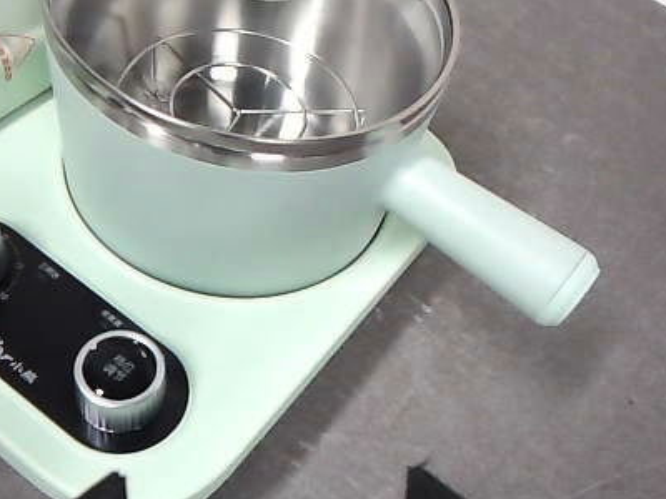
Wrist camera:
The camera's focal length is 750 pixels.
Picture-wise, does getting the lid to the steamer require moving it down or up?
down
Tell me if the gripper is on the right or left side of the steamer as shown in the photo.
right
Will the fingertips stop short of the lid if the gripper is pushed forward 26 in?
no
